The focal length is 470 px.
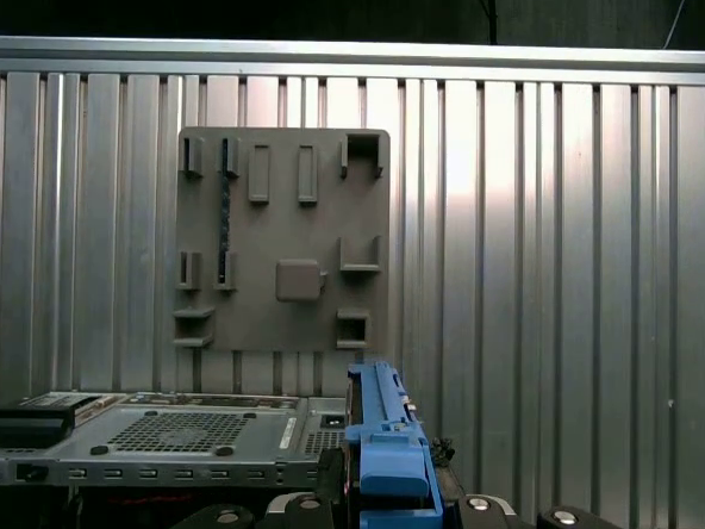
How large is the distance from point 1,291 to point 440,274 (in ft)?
1.411

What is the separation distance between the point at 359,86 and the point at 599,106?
0.244 m

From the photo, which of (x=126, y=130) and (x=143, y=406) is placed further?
(x=126, y=130)

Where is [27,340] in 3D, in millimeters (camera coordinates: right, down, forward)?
(-317, 74, 457)

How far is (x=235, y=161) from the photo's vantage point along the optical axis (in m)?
0.444

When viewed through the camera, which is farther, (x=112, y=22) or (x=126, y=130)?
(x=112, y=22)

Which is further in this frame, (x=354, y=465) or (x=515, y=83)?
(x=515, y=83)

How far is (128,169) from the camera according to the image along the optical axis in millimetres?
462

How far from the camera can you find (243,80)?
469mm

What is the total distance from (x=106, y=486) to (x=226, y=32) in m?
1.239

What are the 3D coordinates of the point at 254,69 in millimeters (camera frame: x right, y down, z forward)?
(-97, -192, 465)

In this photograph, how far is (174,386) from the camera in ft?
1.497

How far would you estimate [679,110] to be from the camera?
0.469m

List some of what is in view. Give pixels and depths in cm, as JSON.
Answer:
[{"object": "plate", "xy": [284, 218], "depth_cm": 45.4}]

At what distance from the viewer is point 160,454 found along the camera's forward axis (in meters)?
0.298

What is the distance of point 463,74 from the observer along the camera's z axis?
0.469 m

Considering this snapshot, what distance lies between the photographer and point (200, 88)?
468 mm

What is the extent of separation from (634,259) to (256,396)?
0.395m
